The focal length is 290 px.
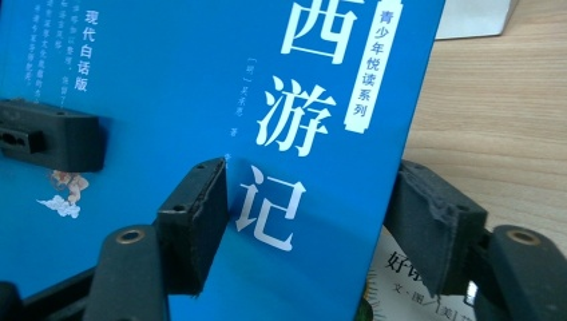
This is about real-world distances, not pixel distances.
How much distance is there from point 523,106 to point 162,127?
0.177 metres

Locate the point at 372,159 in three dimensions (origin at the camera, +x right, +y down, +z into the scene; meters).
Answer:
(0.027, 0.000, 0.086)

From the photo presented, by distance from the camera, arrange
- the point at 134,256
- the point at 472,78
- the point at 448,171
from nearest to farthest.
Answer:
1. the point at 134,256
2. the point at 448,171
3. the point at 472,78

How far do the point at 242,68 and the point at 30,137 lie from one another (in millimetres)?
71

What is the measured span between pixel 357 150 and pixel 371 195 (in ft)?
0.046

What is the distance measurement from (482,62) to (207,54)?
0.555ft

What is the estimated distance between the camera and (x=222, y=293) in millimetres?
97

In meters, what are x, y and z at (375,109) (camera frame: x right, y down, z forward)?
(0.028, -0.016, 0.087)

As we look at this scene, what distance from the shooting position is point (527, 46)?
169mm

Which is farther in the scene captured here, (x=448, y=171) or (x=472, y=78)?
(x=472, y=78)

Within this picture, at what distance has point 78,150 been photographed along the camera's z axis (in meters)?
0.096

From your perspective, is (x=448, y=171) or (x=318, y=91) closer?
(x=318, y=91)

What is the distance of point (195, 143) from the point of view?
0.342 ft

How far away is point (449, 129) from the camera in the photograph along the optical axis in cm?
16.4

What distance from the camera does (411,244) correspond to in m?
0.083

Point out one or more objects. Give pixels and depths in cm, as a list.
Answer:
- blue cover (166, 86): 11.3 cm
- white cover (401, 281): 12.1 cm

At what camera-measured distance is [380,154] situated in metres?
0.085

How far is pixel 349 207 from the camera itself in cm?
8.8
